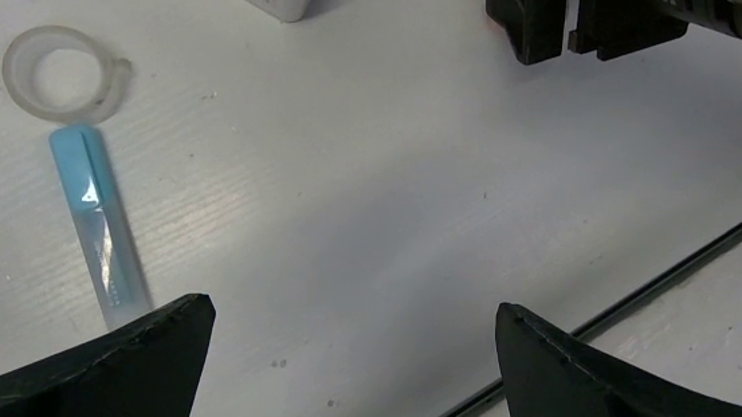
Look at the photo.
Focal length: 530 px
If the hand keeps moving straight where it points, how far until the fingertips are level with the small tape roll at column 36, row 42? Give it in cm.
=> 17.7 cm
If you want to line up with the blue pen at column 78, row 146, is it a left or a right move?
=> left
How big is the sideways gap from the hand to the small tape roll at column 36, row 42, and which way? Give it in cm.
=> 17.3 cm left
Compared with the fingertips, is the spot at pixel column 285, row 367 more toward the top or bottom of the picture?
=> bottom
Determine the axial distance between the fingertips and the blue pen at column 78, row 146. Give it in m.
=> 0.131 m
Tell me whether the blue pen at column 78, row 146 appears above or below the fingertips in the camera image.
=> above
